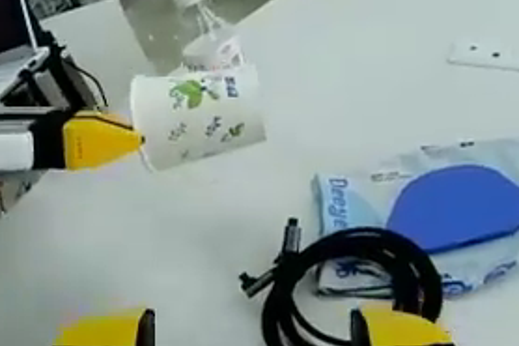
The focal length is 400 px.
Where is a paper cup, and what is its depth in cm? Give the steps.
Pixel: (187, 115)
Endpoints: (132, 125), (260, 111)
Size in pixels = sqrt((260 - 132)^2 + (125 - 111)^2) = 129 px
Actual size ≈ 7.9 cm
Distance = focal length * actual size / size in pixels = 400 * 7.9 / 129 = 24.5 cm
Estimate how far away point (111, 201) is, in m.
0.427
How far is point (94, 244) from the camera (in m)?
0.377
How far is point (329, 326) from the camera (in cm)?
23.0
